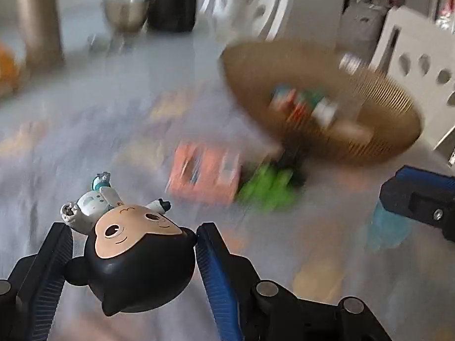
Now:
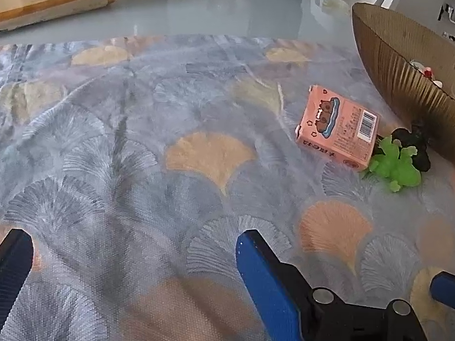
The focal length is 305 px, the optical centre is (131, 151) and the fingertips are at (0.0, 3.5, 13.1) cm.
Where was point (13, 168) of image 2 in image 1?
out of view
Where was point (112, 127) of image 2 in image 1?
[27, 210]
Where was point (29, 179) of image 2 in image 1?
out of view
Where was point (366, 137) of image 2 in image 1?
[228, 177]
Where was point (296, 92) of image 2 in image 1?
[174, 146]
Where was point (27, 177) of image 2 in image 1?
out of view
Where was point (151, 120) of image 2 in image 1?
[55, 197]
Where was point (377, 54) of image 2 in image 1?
[244, 95]
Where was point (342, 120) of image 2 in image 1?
[205, 167]
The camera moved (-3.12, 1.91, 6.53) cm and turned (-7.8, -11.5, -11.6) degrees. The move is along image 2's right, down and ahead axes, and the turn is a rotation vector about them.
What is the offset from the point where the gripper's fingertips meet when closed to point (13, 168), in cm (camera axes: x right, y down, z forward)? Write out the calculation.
Same point in image 1: out of view, so can't triangulate
Depth ~ 17.9 cm
Right of the camera ~ -7.3 cm
Down from the camera ~ 1.0 cm
From the fingertips = (right, down, depth) - fingertips = (-7.3, 1.0, 17.9) - (0.0, 3.5, 13.1) = (-7.3, -2.5, 4.8) cm
Between the fingers? no
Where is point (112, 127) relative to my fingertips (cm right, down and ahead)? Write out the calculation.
Same point in image 1: (27, 210)
Lens distortion: too large to triangulate
Depth ~ 20.3 cm
Right of the camera = (x - centre x) * depth / focal length = (112 - 131) * 20.3 / 305 = -1.3 cm
Down from the camera = (y - centre y) * depth / focal length = (127 - 151) * 20.3 / 305 = -1.6 cm
From the fingertips = (right, down, depth) - fingertips = (-1.3, -1.6, 20.3) - (0.0, 3.5, 13.1) = (-1.3, -5.1, 7.2) cm
Between the fingers? no
